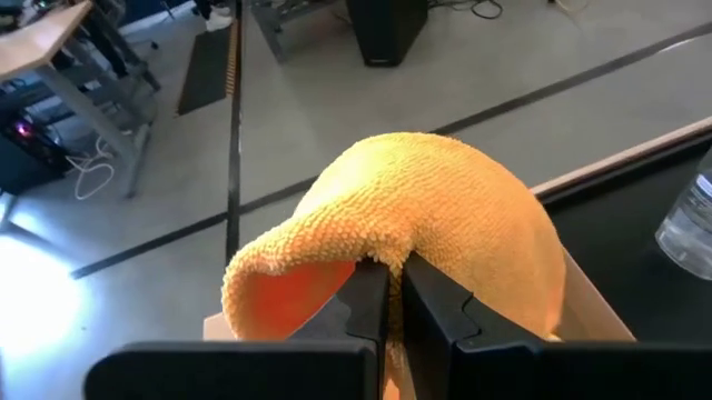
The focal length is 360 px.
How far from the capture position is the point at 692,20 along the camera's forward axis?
1.838 m

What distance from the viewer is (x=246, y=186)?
80.56 inches

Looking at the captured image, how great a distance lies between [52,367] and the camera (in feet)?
5.443

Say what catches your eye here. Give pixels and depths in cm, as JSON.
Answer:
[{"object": "orange towel", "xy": [383, 255], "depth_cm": 9.4}, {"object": "rounded hump", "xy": [446, 200], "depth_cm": 11.2}]

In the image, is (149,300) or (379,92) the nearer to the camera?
(149,300)

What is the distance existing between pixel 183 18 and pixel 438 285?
521.0 centimetres

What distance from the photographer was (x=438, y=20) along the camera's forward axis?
253.6 cm

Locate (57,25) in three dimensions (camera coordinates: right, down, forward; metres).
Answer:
(-1.651, -0.978, 1.954)

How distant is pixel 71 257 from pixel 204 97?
57.51 inches

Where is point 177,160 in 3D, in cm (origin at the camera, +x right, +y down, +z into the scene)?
(-122.7, -29.1, 242.4)

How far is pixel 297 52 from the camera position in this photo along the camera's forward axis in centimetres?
285.6

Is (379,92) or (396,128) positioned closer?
(396,128)

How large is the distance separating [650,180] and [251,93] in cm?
262.5

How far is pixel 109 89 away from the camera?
2653 mm

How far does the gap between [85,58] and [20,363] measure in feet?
6.423

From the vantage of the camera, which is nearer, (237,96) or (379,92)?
(379,92)

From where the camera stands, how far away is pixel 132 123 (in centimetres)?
281.7

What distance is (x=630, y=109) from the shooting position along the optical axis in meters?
1.600
